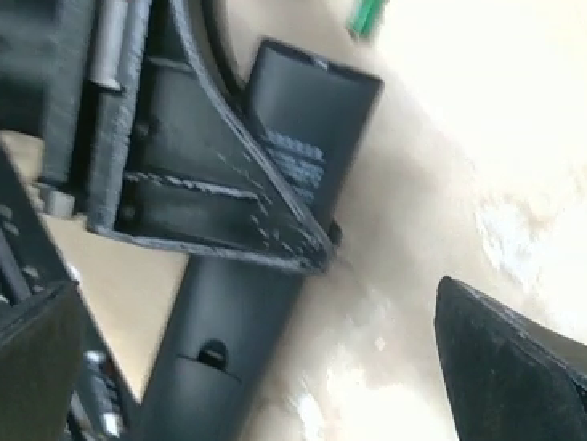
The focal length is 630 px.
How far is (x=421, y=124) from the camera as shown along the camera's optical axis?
0.272m

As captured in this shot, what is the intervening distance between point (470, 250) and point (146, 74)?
145 mm

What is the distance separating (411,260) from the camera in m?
0.266

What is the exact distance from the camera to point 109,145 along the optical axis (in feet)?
0.668

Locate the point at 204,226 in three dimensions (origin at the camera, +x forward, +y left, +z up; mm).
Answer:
(224, 32, -2)

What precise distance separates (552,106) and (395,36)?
2.88 inches

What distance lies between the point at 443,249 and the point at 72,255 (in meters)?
0.187

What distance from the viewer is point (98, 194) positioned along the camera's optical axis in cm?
20.8

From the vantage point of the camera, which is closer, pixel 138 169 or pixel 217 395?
pixel 138 169

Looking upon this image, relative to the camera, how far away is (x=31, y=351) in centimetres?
11.3

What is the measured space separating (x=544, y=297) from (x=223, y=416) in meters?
0.133

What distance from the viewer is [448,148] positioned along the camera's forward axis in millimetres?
267

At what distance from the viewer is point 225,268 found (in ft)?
0.772

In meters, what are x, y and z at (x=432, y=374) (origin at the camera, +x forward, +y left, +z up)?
(0.258, -0.056, -0.062)

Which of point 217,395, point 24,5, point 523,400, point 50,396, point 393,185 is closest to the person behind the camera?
point 523,400

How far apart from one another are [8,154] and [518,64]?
0.271 m

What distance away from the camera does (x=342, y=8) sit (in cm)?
29.1

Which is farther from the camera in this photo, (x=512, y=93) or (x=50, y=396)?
(x=512, y=93)

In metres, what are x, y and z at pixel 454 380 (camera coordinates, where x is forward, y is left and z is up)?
(0.134, -0.034, -0.034)

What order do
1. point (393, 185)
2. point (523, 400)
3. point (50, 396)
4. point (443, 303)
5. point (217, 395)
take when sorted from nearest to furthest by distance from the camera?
1. point (523, 400)
2. point (50, 396)
3. point (443, 303)
4. point (217, 395)
5. point (393, 185)

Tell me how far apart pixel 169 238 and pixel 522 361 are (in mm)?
144

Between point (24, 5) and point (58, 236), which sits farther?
point (58, 236)

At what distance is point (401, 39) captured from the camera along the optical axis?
279 mm
